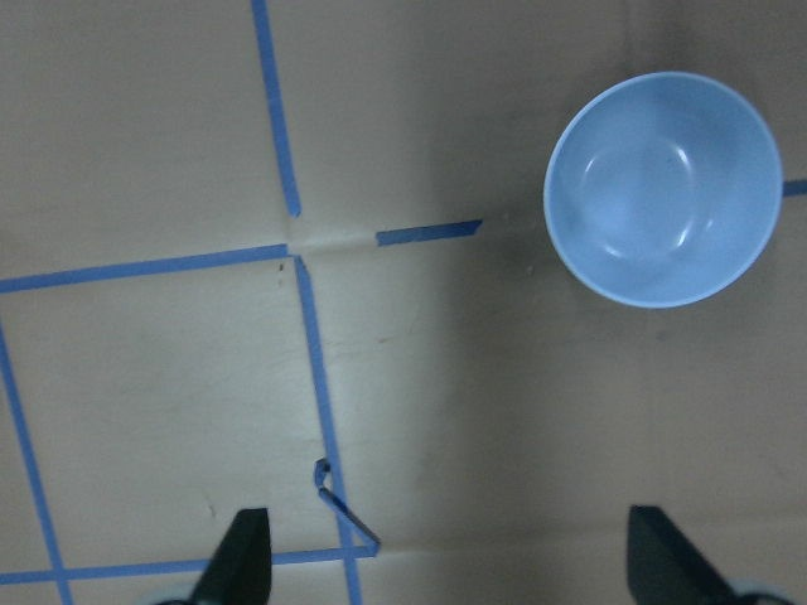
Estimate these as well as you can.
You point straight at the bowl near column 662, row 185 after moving 6.2 inches to the right and 4.4 inches up.
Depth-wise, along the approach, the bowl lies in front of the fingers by 9.4 inches.
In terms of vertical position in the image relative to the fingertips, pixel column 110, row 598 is further down.
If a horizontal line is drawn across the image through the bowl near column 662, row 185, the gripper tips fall below it.
